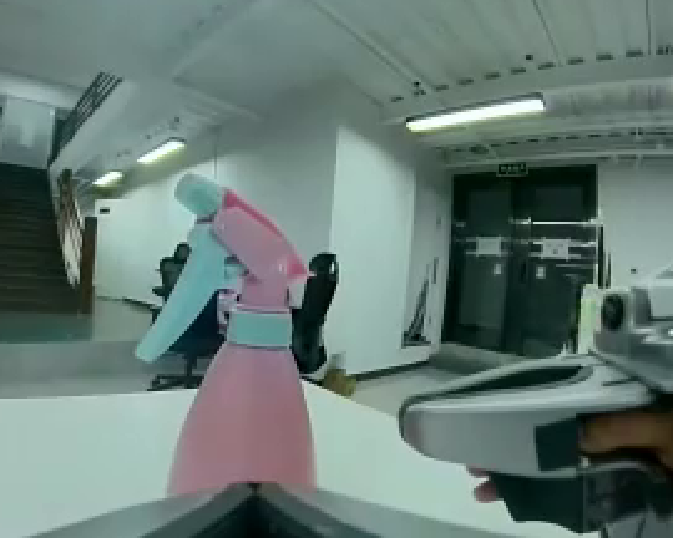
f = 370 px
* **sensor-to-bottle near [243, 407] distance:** 149 mm.
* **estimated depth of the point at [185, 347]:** 2211 mm.
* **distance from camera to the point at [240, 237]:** 166 mm.
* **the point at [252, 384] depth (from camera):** 154 mm.
